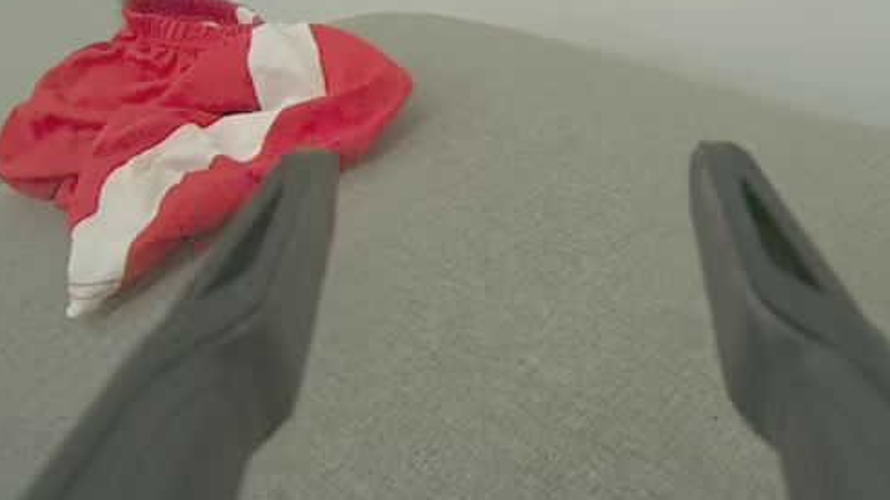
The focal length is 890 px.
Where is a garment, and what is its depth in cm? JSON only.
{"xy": [180, 128], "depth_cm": 42.5}
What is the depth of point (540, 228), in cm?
34.9
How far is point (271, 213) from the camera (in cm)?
9.7
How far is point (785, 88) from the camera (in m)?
0.61
